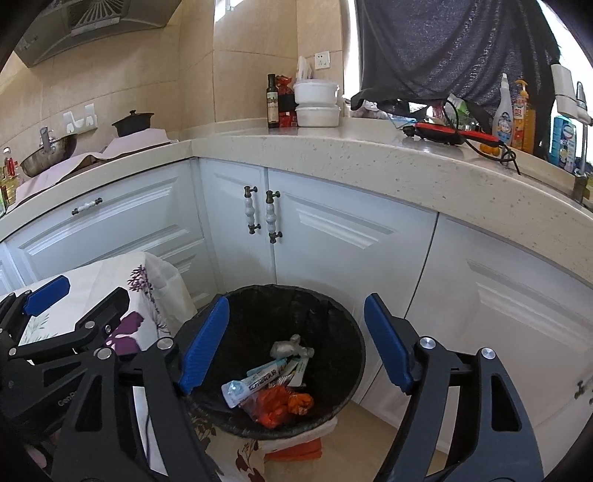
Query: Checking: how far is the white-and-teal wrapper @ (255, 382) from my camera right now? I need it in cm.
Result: About 33.3cm
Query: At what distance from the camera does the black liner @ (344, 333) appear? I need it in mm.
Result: About 335mm
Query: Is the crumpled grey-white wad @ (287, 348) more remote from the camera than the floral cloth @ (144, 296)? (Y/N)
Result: Y
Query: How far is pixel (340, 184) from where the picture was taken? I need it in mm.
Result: About 333mm
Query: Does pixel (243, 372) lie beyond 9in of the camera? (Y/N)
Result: Y
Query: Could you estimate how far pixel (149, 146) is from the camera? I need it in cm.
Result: About 62.7cm
